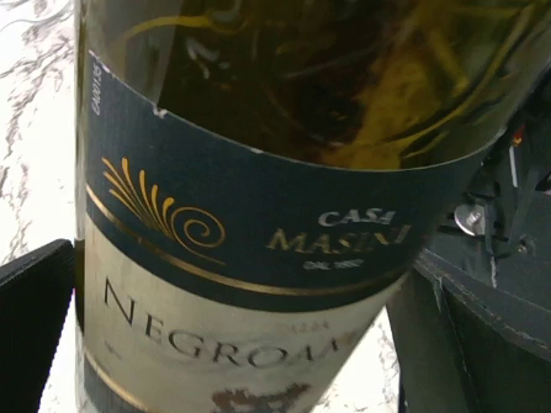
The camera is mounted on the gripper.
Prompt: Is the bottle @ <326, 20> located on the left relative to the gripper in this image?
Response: No

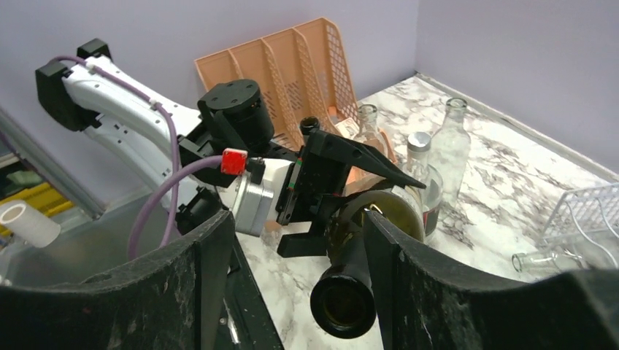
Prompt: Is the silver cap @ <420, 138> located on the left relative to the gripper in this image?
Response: No

